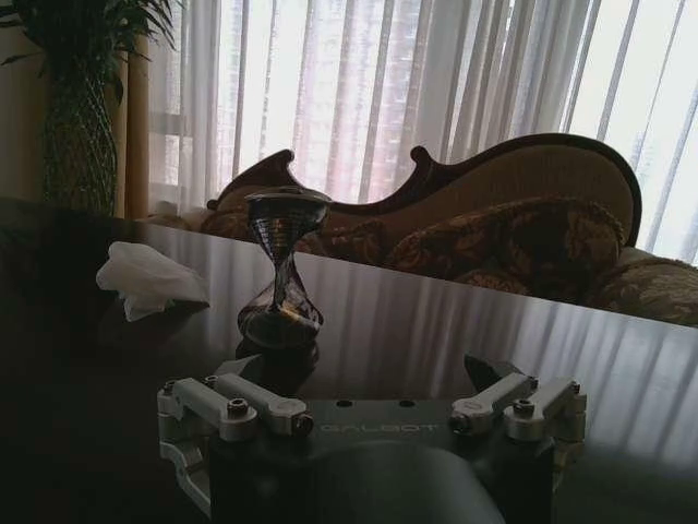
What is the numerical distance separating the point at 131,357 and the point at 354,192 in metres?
2.165

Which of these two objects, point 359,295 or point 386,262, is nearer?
point 359,295

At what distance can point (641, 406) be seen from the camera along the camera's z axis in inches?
10.12

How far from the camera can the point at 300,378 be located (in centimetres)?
24.7

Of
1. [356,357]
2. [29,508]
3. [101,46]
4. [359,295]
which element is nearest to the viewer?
[29,508]

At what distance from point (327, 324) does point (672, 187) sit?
2300 millimetres

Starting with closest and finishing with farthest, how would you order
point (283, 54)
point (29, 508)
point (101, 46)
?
point (29, 508) < point (101, 46) < point (283, 54)

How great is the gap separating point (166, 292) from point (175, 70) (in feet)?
8.561

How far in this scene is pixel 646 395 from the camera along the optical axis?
27.2 cm

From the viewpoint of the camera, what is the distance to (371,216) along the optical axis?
5.686 feet

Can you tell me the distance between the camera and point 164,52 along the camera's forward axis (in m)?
2.466

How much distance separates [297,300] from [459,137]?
2.113 m

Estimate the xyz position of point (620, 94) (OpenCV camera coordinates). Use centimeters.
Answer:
(127.9, -78.7, 196.3)

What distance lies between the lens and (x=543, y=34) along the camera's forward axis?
1990mm

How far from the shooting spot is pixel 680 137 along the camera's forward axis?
6.349 ft

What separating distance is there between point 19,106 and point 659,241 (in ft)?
11.325

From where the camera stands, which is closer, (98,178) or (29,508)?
(29,508)

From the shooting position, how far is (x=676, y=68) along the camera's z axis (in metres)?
1.888

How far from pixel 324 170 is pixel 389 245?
0.976 metres

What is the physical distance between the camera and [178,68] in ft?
8.100

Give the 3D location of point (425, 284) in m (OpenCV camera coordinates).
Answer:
(0.085, 0.022, 0.447)

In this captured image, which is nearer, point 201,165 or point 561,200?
point 561,200

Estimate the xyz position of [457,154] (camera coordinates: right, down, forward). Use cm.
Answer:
(57.8, -56.1, 218.6)
